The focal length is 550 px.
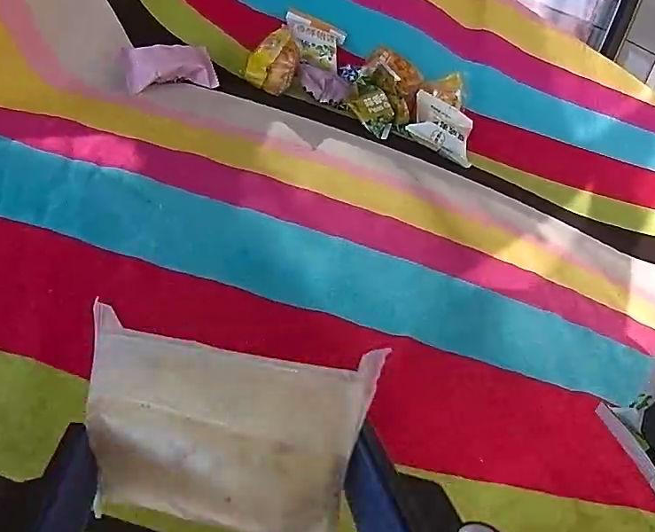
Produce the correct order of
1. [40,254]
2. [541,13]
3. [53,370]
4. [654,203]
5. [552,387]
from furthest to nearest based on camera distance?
[541,13]
[654,203]
[552,387]
[40,254]
[53,370]

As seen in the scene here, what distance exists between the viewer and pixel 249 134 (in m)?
0.353

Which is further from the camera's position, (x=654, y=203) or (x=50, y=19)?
(x=654, y=203)

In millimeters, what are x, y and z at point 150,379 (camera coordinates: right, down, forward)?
(-35, 23, 103)

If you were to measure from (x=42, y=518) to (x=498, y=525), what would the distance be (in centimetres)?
15.3

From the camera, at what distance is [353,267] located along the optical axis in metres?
0.263

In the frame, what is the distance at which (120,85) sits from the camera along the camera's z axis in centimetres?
35.2

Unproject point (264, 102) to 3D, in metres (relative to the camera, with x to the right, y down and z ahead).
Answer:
(-0.046, -0.130, 0.418)

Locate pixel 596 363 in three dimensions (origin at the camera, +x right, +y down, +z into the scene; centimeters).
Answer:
(15.8, 5.3, 28.6)

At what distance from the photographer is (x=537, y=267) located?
0.356 m

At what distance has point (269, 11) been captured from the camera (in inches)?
19.85

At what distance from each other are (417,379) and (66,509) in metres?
0.157

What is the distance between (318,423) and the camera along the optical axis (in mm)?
104

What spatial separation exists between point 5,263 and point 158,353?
11.3 centimetres

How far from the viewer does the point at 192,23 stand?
429 mm

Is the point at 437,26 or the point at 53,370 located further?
the point at 437,26

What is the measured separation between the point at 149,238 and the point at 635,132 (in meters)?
0.623

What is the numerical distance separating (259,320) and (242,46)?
13.36 inches

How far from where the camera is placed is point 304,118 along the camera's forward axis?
1.374ft

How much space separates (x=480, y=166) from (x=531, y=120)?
0.445 feet

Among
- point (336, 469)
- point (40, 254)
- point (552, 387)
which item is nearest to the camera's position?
point (336, 469)

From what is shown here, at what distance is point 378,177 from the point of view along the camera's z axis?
37.0cm

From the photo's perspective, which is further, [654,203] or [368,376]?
[654,203]
